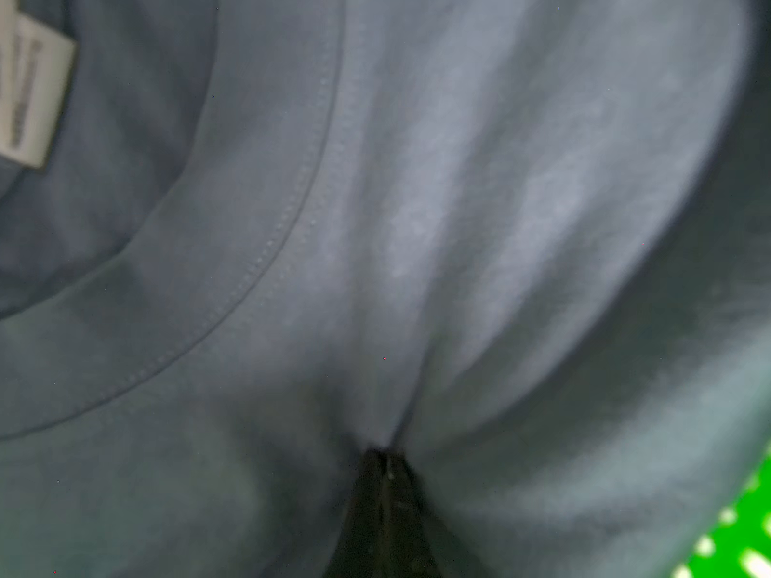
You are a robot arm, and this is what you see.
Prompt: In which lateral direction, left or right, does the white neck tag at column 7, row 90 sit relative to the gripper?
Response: left

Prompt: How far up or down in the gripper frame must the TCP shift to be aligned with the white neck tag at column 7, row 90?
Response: 0.092 m up

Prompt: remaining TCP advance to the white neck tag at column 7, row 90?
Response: approx. 0.025 m

